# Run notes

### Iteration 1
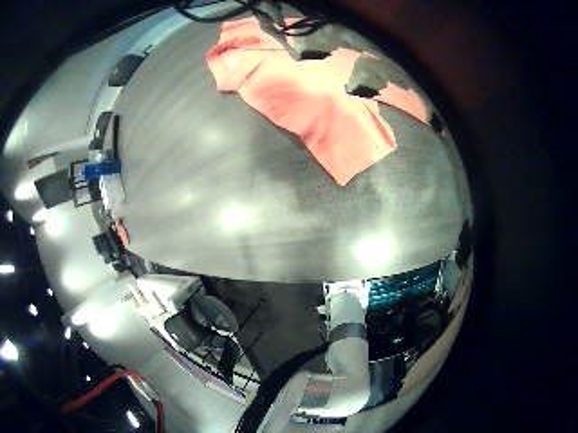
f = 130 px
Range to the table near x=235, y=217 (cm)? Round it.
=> 30 centimeters
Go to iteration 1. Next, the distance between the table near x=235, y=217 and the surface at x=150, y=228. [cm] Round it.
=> 43 centimeters
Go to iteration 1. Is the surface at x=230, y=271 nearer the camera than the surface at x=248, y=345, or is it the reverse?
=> The surface at x=230, y=271

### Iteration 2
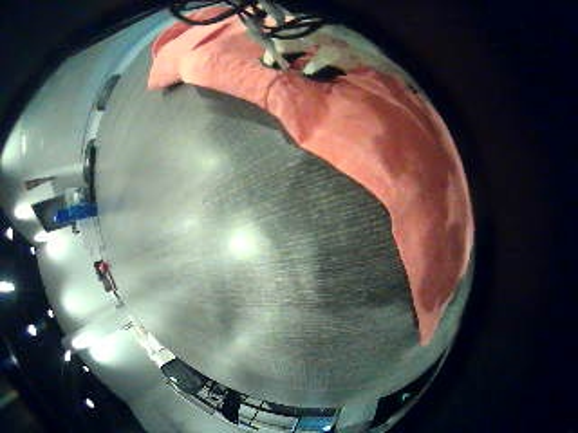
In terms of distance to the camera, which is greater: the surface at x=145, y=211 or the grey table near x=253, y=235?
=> The surface at x=145, y=211
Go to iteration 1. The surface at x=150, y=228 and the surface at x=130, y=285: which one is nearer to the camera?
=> The surface at x=150, y=228
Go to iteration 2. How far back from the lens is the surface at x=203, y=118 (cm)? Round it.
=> 7 centimeters
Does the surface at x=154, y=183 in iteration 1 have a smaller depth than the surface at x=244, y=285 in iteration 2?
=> No
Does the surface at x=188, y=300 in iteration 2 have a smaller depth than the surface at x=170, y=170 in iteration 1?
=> Yes
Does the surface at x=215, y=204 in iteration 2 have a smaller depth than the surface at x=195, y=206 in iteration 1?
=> Yes
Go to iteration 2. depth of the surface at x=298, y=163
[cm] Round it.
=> 5 centimeters
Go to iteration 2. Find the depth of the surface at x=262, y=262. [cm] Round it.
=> 8 centimeters
